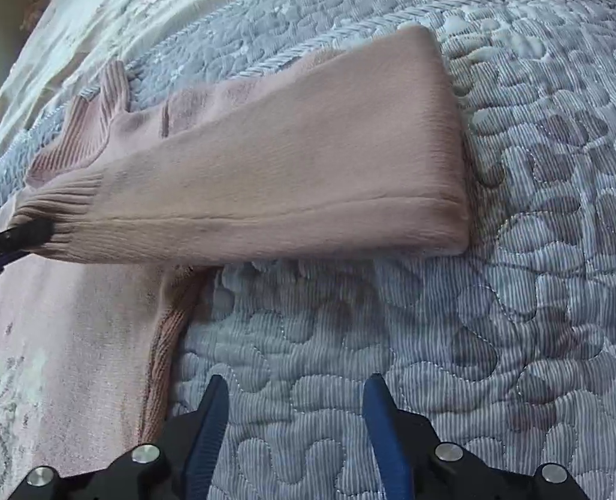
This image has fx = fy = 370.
Q1. Distance between the grey quilted bedspread at (566, 300) and the spot at pixel (603, 315) please
Use meters.
A1. 0.019 meters

Q2. Not the pixel distance, the real one: how far is the spot at pixel (14, 252) from the spot at pixel (130, 477) in meters?
A2. 0.225 meters

Q3. Kindly provide the distance between the spot at pixel (428, 206) and the spot at pixel (81, 379). Use meters.
A3. 0.263 meters

Q4. Which is the closer of the two, the grey quilted bedspread at (566, 300) or the spot at pixel (147, 432)?
A4. the grey quilted bedspread at (566, 300)

